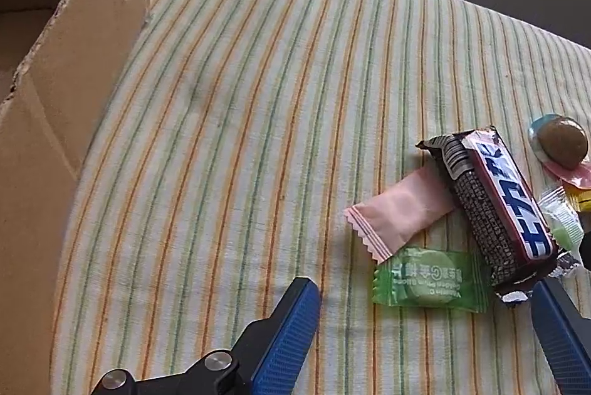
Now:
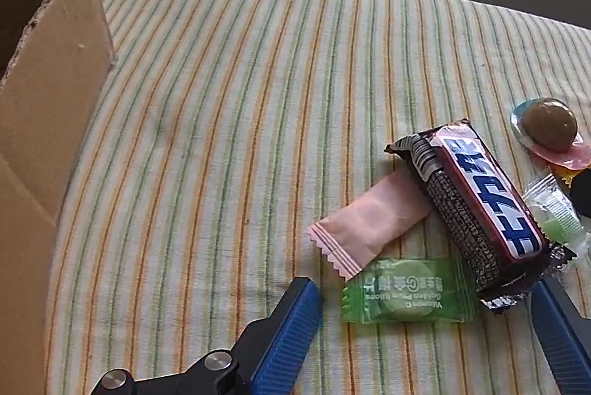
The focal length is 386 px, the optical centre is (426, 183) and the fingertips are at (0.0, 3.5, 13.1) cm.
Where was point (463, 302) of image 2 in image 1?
[478, 294]
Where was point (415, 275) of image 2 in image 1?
[439, 265]
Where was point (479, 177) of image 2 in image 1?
[504, 181]
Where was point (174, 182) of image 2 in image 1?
[208, 150]
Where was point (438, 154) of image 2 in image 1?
[470, 156]
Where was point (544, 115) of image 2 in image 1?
[561, 135]
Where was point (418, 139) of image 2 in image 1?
[453, 139]
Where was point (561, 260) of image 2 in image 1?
[566, 265]
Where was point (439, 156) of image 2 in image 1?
[470, 157]
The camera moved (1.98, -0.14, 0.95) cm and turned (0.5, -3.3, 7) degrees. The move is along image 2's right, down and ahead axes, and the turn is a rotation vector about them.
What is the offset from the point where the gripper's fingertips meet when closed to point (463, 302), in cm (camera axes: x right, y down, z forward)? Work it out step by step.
Match in image 1: (478, 294)
Lens distortion: small
Without the rotation = (478, 294) rotated by (-0.5, 3.3, -7) degrees = (515, 290)
Disparity in x = 515 - 463 = 52 px
Pixels from centre = 515 - 426 = 89 px
Depth = (focal length × move right - pixels from centre × move ahead) / disparity = (386 × 1.98 - 89 × 0.95) / 52 = (764.28 - 84.55) / 52 = 679.73 / 52 = 13.1 cm
Right of the camera ≈ 1.3 cm
Down from the camera ≈ 4.2 cm
Offset = (right, down, depth) - fingertips = (1.3, 4.2, 13.1) - (0.0, 3.5, 13.1) = (1.3, 0.7, 0.0) cm
Between the fingers? yes
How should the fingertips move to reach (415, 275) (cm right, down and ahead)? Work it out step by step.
Match in image 1: (439, 265)
Lens distortion: small
Without the rotation = (439, 265) rotated by (-0.5, 3.3, -7) degrees = (472, 265)
Disparity in x = 472 - 415 = 57 px
Pixels from centre = 472 - 426 = 46 px
Depth = (focal length × move right - pixels from centre × move ahead) / disparity = (386 × 1.98 - 46 × 0.95) / 57 = (764.28 - 43.7) / 57 = 720.58 / 57 = 12.6 cm
Right of the camera = (x - centre x) × depth / focal length = (415 - 426) × 12.6 / 386 = -0.4 cm
Down from the camera = (y - centre y) × depth / focal length = (275 - 183) × 12.6 / 386 = 3.0 cm
Offset = (right, down, depth) - fingertips = (-0.4, 3.0, 12.6) - (0.0, 3.5, 13.1) = (-0.4, -0.5, -0.5) cm
Between the fingers? yes
